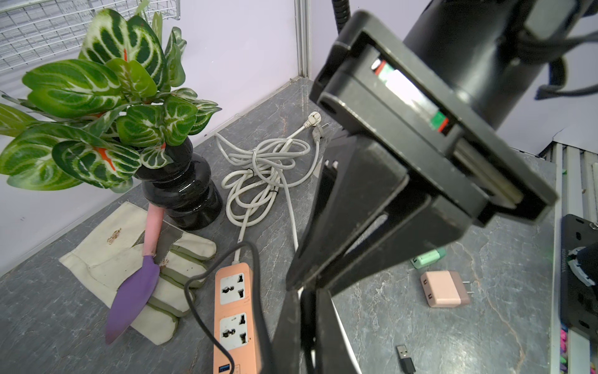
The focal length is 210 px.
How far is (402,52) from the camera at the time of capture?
6.6cm

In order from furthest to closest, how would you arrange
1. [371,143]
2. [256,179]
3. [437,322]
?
[256,179]
[437,322]
[371,143]

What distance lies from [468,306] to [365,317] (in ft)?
0.477

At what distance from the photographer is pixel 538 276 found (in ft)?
1.025

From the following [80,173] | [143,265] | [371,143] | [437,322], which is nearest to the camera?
[371,143]

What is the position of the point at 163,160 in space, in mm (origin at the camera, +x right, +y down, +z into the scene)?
(-145, -24, 220)

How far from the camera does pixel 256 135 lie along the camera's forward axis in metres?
0.551

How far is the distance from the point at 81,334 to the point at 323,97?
0.446m

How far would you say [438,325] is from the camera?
28.1 cm

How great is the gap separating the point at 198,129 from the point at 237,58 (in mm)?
439

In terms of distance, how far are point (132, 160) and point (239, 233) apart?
212 millimetres

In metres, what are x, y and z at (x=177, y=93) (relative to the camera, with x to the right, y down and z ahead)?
(-0.124, -0.085, 0.209)

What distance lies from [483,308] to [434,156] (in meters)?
0.348

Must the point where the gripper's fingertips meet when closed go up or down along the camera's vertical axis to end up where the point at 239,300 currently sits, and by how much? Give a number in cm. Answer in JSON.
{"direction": "down", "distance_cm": 9.5}

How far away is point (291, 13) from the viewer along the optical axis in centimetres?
64.6

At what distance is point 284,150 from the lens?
437mm

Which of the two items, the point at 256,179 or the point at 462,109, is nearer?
the point at 462,109

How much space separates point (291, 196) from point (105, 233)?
0.346 m

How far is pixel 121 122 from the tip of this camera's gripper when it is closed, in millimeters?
199

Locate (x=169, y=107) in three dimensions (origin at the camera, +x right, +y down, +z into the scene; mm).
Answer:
(-133, -73, 211)

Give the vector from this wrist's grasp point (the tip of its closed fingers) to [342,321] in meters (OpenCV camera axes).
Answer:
(0.056, 0.125, 0.193)

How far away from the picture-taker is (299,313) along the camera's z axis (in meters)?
0.078

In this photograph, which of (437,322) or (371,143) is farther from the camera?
(437,322)

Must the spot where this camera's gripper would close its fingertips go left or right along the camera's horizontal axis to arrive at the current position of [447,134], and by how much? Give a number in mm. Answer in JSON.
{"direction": "right", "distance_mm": 49}

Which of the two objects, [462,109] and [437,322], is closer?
[462,109]

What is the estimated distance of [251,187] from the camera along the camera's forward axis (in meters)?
0.411

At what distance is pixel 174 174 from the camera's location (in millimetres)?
297
